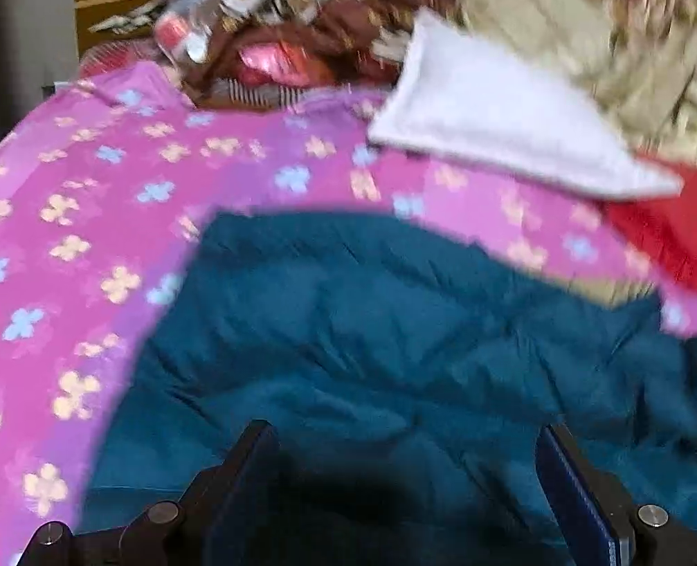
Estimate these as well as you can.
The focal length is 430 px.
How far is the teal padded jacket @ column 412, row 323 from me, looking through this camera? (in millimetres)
168

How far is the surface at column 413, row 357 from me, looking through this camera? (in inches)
6.5

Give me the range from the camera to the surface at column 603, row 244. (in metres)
0.445

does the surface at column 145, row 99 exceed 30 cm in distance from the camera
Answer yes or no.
yes

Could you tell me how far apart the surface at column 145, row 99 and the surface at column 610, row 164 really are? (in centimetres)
70.6

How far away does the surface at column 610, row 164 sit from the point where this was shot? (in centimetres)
48.2

